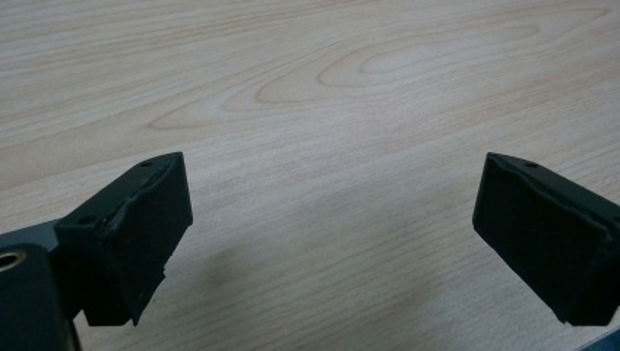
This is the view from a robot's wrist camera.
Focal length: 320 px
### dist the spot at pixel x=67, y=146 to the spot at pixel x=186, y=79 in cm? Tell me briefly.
About 5.5 cm apart.

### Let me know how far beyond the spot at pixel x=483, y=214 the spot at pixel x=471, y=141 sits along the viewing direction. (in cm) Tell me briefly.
By about 4.6 cm.

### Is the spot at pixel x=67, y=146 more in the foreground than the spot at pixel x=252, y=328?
Nope.

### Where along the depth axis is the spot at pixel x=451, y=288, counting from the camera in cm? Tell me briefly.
The camera is 10.6 cm from the spot at pixel x=451, y=288.

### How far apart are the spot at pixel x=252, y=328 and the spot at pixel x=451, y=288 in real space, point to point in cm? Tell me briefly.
The distance is about 6.6 cm.

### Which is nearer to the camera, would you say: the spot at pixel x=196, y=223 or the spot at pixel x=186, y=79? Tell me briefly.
That would be the spot at pixel x=196, y=223.

